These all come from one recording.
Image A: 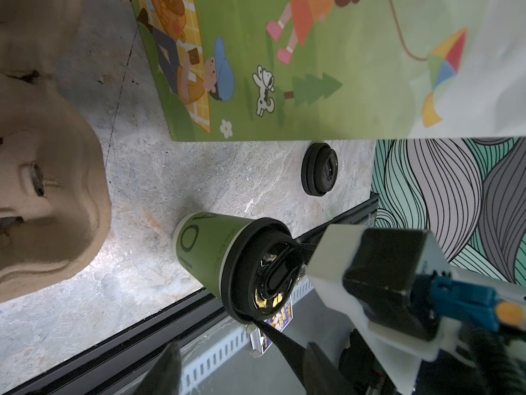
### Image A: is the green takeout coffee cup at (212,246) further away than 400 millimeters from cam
no

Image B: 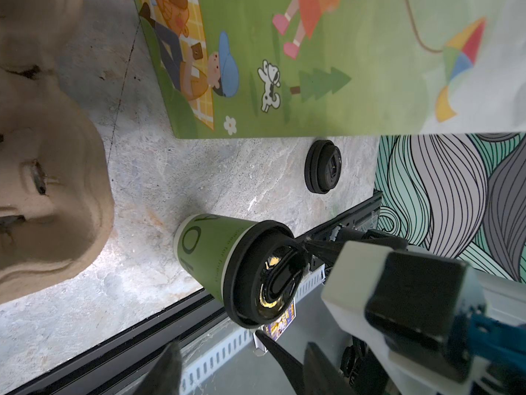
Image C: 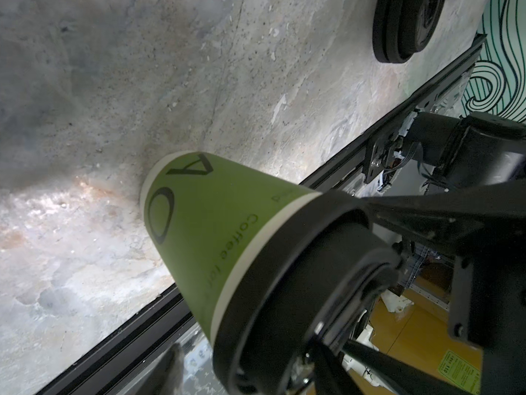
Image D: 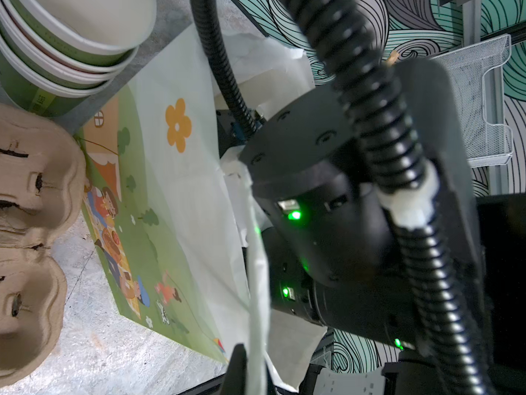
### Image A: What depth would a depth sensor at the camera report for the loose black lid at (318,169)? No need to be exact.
436 millimeters

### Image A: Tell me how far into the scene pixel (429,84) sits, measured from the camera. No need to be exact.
112 millimeters

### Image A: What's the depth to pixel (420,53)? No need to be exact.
110 millimeters

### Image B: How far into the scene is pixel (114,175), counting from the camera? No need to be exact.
208 millimeters

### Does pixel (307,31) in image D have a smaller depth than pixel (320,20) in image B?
yes

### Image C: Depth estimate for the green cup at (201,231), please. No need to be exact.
93 millimeters

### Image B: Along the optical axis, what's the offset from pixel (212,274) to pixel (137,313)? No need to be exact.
40 millimeters

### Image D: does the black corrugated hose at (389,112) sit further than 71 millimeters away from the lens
no

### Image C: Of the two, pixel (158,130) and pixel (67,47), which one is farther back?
pixel (158,130)

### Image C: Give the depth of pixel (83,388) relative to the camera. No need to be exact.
166 millimeters

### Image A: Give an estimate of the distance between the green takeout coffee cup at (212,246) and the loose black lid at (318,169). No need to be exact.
276 millimeters

